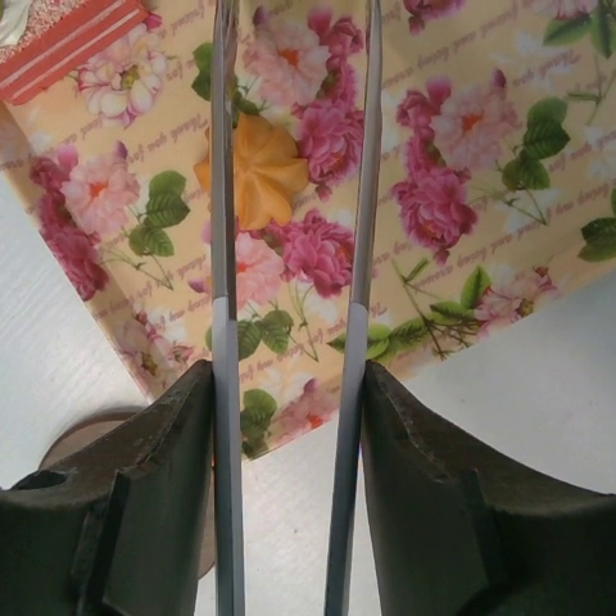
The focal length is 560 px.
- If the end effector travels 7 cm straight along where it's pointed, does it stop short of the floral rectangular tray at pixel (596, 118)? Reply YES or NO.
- YES
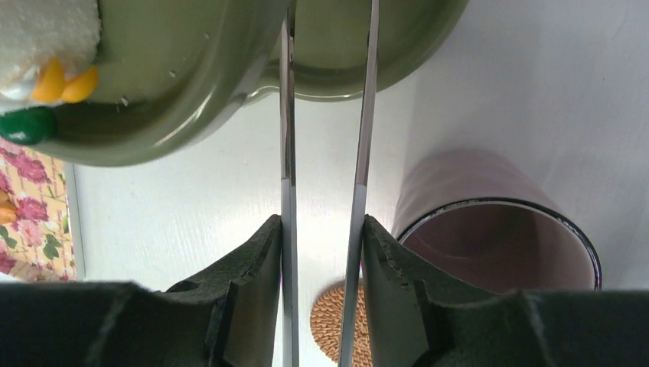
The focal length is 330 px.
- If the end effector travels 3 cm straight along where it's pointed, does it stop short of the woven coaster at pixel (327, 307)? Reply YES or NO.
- NO
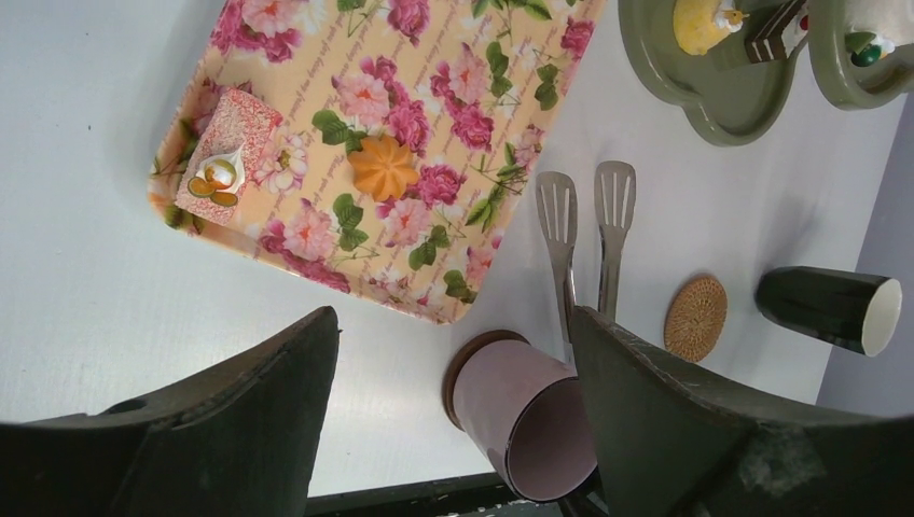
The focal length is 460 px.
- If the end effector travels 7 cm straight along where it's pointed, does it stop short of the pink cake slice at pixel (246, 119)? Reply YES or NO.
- YES
